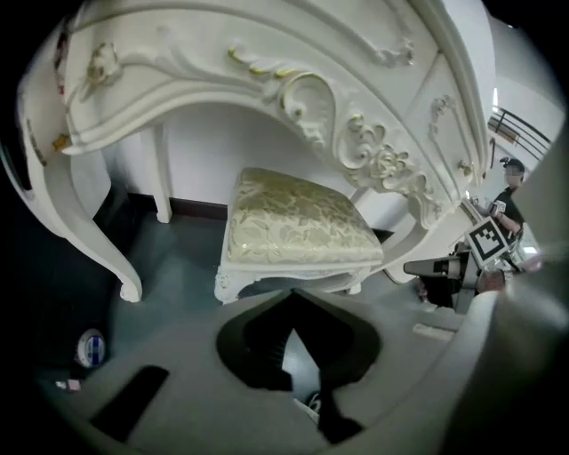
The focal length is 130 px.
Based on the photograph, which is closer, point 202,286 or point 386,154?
point 386,154

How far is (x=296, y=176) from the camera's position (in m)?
0.59

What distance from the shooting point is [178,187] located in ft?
1.64

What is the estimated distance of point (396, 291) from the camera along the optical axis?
0.81m

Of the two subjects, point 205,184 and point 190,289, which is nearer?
point 190,289

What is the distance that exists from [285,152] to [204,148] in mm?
314

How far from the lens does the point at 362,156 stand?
112mm

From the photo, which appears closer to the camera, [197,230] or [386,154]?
[386,154]

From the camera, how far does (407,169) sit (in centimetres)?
12.9

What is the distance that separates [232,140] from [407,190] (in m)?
0.53

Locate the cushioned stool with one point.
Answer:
(293, 223)

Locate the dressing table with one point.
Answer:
(268, 62)

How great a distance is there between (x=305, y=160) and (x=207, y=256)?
58.6 cm

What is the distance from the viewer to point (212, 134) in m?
0.39

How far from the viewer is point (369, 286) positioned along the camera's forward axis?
743mm

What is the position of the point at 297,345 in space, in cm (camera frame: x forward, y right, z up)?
(40.9, 3.8, -44.9)

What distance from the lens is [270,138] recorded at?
444 mm

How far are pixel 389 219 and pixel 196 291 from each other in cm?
138.6

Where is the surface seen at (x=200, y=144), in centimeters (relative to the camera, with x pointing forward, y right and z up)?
(40.2, -32.1, 30.4)
